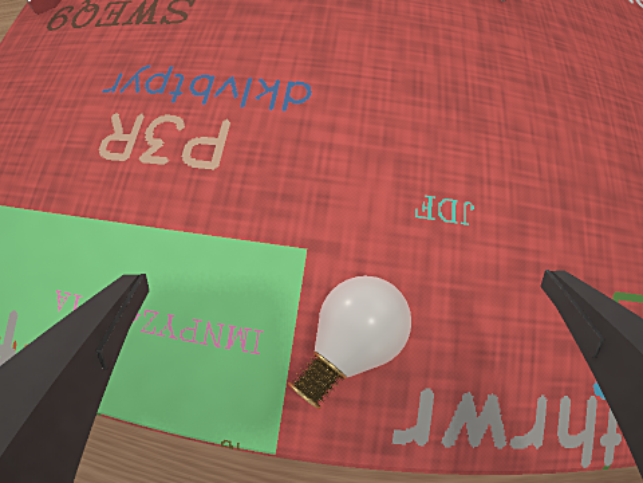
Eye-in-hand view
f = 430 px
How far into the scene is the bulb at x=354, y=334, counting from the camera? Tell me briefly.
Close to 0.126 meters.
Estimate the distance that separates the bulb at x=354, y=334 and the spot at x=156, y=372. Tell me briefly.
Straight line: 0.078 meters.
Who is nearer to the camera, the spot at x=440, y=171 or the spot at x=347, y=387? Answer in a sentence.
The closer one is the spot at x=347, y=387.
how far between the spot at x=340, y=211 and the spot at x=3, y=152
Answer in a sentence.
That's roughly 0.176 meters.
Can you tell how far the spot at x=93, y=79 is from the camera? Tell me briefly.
Close to 0.192 meters.
